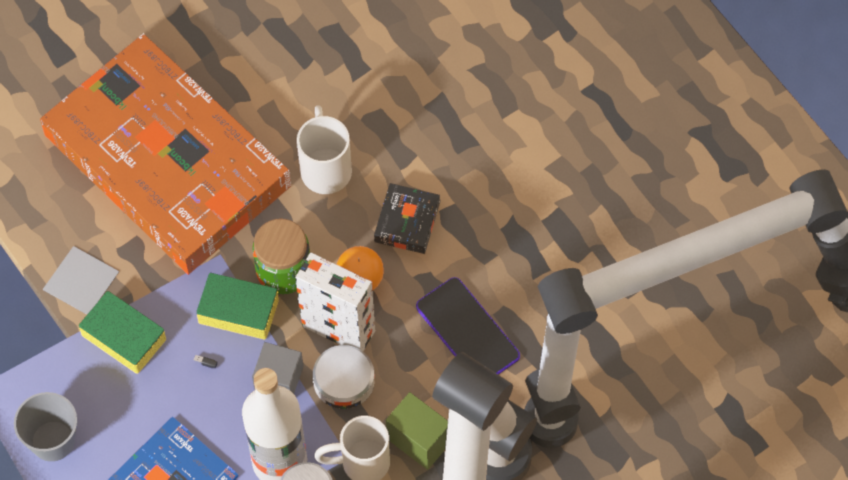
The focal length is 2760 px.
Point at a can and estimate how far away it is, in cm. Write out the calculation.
Location: (343, 377)
Edges: (344, 345), (344, 408)
Size in pixels = 408 - 345 = 63 px
Actual size ≈ 8.9 cm
Distance = focal length * actual size / size in pixels = 2760 * 8.9 / 63 = 389.9 cm
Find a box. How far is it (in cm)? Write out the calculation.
Location: (166, 153)
Edges: (90, 78), (243, 226)
Size in pixels = sqrt((243 - 90)^2 + (226 - 78)^2) = 213 px
Actual size ≈ 31.8 cm
Distance = focal length * actual size / size in pixels = 2760 * 31.8 / 213 = 412.1 cm
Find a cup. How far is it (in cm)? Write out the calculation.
Location: (46, 425)
Edges: (25, 401), (72, 448)
Size in pixels = sqrt((72 - 25)^2 + (448 - 401)^2) = 66 px
Actual size ≈ 9.3 cm
Distance = focal length * actual size / size in pixels = 2760 * 9.3 / 66 = 388.9 cm
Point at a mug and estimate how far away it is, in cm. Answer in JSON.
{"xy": [360, 449], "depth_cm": 381.0}
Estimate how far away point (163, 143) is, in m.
3.956
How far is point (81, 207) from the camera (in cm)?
397.6
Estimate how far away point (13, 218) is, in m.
3.970
